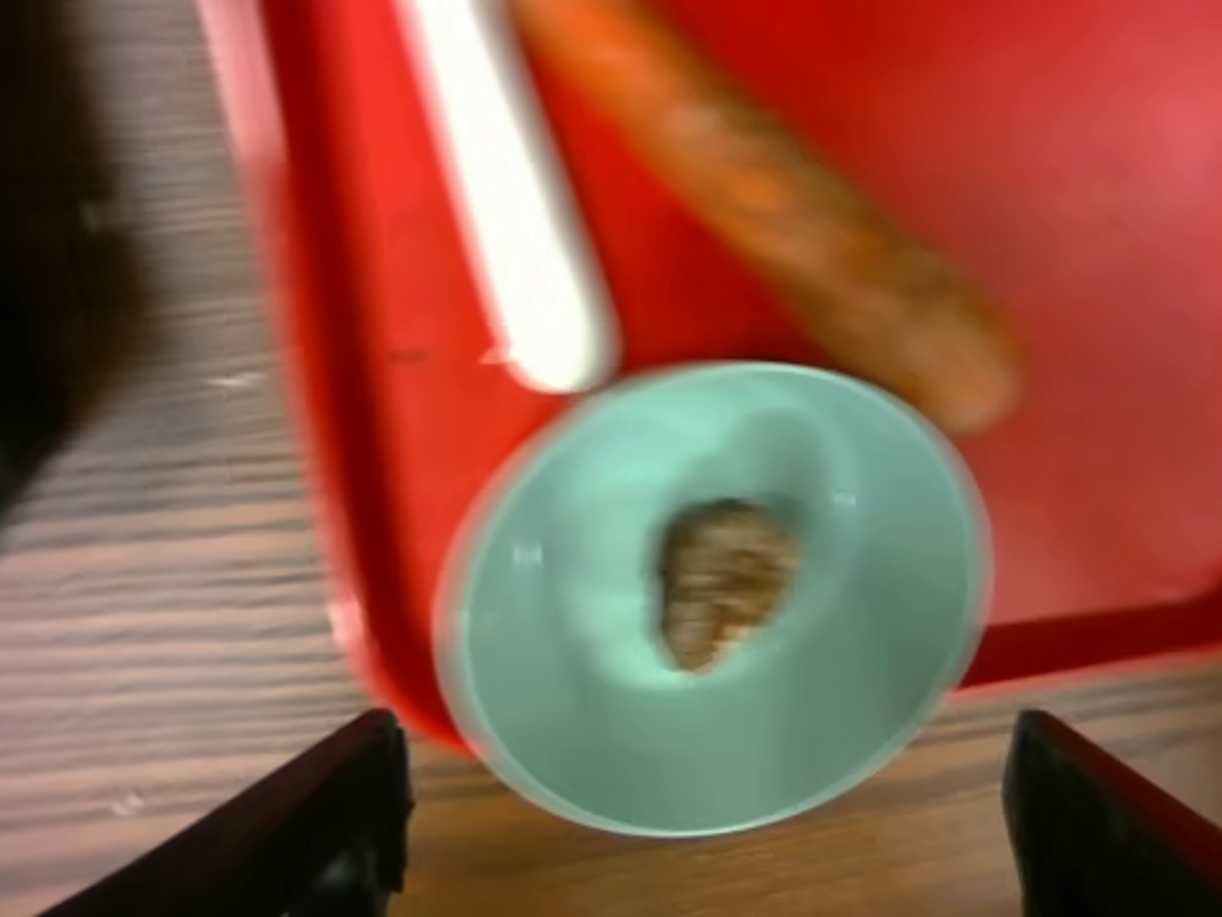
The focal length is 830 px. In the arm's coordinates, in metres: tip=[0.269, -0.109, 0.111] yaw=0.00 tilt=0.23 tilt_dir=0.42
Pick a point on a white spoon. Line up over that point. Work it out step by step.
White spoon: at (510, 192)
Where the gripper would land: (612, 434)
Gap right in the picture ~ -0.020 m
Gap up in the picture ~ 0.056 m
Picture right, in the arm's axes = (cos(yaw), sin(yaw)) = (cos(0.00), sin(0.00)) = (1.000, 0.000)
Picture up, in the arm's axes = (-sin(yaw), cos(yaw)) = (0.000, 1.000)
Move = gap right * picture right + gap up * picture up = -0.020 * (1.000, 0.000) + 0.056 * (0.000, 1.000) = (-0.020, 0.056) m
Goal = tip + move = (0.269, -0.109) + (-0.020, 0.056) = (0.249, -0.053) m
Length of the move = sqrt((-0.020)**2 + 0.056**2) = 0.059 m
Lined up to begin with (within 0.02 m)? 0.059 >= 0.02, so no
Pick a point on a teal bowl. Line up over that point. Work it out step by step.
Teal bowl: at (854, 625)
Where the gripper would land: (612, 434)
Gap right in the picture ~ 0.064 m
Gap up in the picture ~ -0.058 m
Picture right, in the arm's axes = (cos(yaw), sin(yaw)) = (cos(0.00), sin(0.00)) = (1.000, 0.000)
Picture up, in the arm's axes = (-sin(yaw), cos(yaw)) = (0.000, 1.000)
Move = gap right * picture right + gap up * picture up = 0.064 * (1.000, 0.000) + (-0.058) * (0.000, 1.000) = (0.064, -0.058) m
Goal = tip + move = (0.269, -0.109) + (0.064, -0.058) = (0.333, -0.167) m
Length of the move = sqrt(0.064**2 + (-0.058)**2) = 0.086 m
Lined up to begin with (within 0.02 m)? 0.086 >= 0.02, so no
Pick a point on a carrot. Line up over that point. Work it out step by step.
Carrot: at (765, 205)
Where the gripper would land: (612, 434)
Gap right in the picture ~ 0.031 m
Gap up in the picture ~ 0.054 m
Picture right, in the arm's axes = (cos(yaw), sin(yaw)) = (cos(0.00), sin(0.00)) = (1.000, 0.000)
Picture up, in the arm's axes = (-sin(yaw), cos(yaw)) = (0.000, 1.000)
Move = gap right * picture right + gap up * picture up = 0.031 * (1.000, 0.000) + 0.054 * (0.000, 1.000) = (0.031, 0.054) m
Goal = tip + move = (0.269, -0.109) + (0.031, 0.054) = (0.300, -0.055) m
Length of the move = sqrt(0.031**2 + 0.054**2) = 0.062 m
Lined up to begin with (within 0.02 m)? 0.062 >= 0.02, so no
